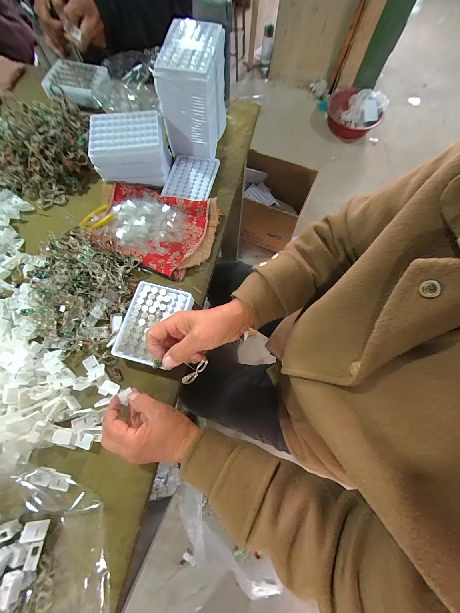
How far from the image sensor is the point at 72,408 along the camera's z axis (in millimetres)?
339

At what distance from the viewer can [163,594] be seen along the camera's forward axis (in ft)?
2.69

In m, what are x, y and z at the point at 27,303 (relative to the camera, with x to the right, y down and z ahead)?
(-0.346, -0.006, 0.385)

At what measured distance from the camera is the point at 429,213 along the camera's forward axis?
17.2 cm

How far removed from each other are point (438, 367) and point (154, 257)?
16.03 inches

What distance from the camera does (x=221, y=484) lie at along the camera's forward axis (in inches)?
10.30

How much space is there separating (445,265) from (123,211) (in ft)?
1.56

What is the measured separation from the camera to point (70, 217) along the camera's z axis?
456 millimetres

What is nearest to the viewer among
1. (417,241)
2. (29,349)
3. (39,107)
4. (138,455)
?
(417,241)

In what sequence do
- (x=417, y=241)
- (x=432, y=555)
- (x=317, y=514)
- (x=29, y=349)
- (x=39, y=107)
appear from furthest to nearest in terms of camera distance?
(x=39, y=107), (x=29, y=349), (x=317, y=514), (x=417, y=241), (x=432, y=555)

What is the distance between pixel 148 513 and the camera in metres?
0.66

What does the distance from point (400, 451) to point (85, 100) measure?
32.66 inches

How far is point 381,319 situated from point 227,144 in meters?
0.54

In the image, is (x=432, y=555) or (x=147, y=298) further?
(x=147, y=298)

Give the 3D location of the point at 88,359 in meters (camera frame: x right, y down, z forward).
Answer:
(-0.226, 0.085, 0.360)

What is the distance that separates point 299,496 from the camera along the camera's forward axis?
257 millimetres

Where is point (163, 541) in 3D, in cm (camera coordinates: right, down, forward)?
(-25.3, 89.8, 86.1)

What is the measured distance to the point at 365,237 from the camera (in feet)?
0.88

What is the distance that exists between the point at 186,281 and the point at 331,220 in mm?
259

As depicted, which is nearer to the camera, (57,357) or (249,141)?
(57,357)

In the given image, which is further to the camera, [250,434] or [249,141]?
[249,141]

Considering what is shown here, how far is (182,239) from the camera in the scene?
0.43 meters

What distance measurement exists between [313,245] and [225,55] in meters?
0.40
